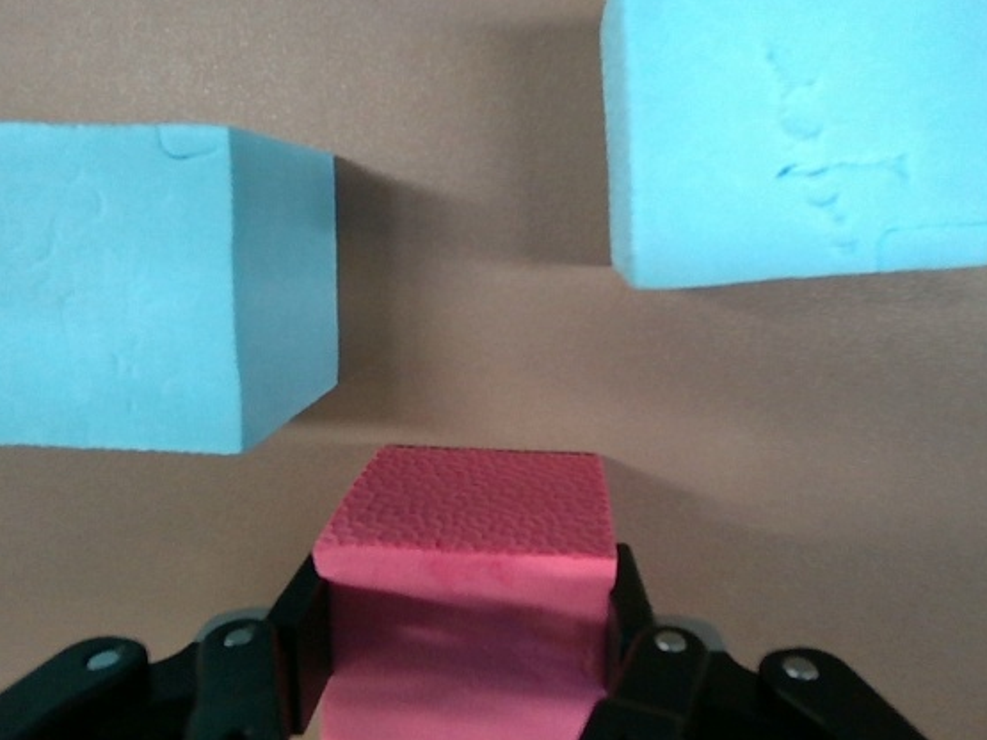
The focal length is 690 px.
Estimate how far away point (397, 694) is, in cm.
14.2
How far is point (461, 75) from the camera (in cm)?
17.2
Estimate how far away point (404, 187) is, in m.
0.18
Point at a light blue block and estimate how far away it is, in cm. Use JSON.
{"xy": [141, 271], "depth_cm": 12.4}
